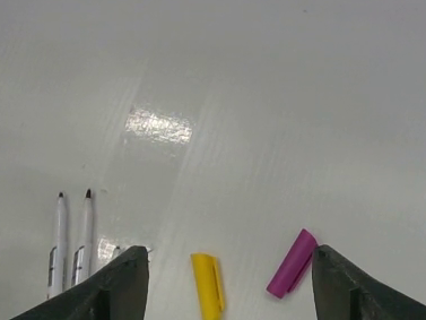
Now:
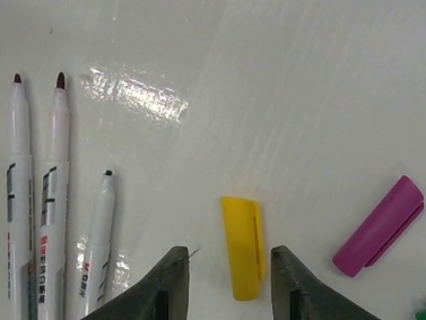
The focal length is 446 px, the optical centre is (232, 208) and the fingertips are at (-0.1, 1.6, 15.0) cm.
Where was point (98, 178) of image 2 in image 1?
[111, 252]
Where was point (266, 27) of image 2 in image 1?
[211, 162]
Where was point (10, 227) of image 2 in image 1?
[49, 290]
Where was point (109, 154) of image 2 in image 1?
[117, 238]
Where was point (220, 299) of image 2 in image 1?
out of view
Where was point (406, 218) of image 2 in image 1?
[309, 255]
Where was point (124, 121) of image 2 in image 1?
[128, 217]
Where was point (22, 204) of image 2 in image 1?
[58, 273]
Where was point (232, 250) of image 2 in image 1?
[199, 287]
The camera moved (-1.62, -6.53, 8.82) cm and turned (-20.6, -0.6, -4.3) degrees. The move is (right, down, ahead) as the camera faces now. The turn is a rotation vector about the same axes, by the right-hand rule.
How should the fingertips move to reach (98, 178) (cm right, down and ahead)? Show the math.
Same point in image 1: (111, 252)
Lens distortion: small
Corrected for the turn = (111, 252) rotated by (20.6, 0.6, 4.3) degrees = (115, 79)
Shift in y = 79 - 178 = -99 px
Pixels from centre = 79 - 208 = -129 px
Depth = (focal length × move down - pixels from centre × move ahead) / shift = (446 × (-6.53) - (-129) × 8.82) / (-99) = (-2912.38 - (-1137.78)) / (-99) = -1774.6 / (-99) = 17.9 cm
Right of the camera = (x - centre x) × depth / focal length = (98 - 232) × 17.9 / 446 = -5.4 cm
Down from the camera = (y - centre y) × depth / focal length = (178 - 208) × 17.9 / 446 = -1.2 cm
From the fingertips = (right, down, depth) - fingertips = (-5.4, -1.2, 17.9) - (-0.1, 1.6, 15.0) = (-5.3, -2.8, 2.9) cm
Would closing now pinch that exact spot? no
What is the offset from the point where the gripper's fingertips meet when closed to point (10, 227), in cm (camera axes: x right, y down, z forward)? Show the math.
Same point in image 1: (49, 290)
Lens distortion: small
Corrected for the turn = (49, 290) rotated by (20.6, 0.6, 4.3) degrees = (54, 114)
Shift in y = 114 - 227 = -113 px
Pixels from centre = 114 - 208 = -94 px
Depth = (focal length × move down - pixels from centre × move ahead) / shift = (446 × (-6.53) - (-94) × 8.82) / (-113) = (-2912.38 - (-829.08)) / (-113) = -2083.3 / (-113) = 18.4 cm
Right of the camera = (x - centre x) × depth / focal length = (10 - 232) × 18.4 / 446 = -9.2 cm
Down from the camera = (y - centre y) × depth / focal length = (227 - 208) × 18.4 / 446 = 0.8 cm
From the fingertips = (right, down, depth) - fingertips = (-9.2, 0.8, 18.4) - (-0.1, 1.6, 15.0) = (-9.1, -0.8, 3.4) cm
Would closing now pinch that exact spot? no
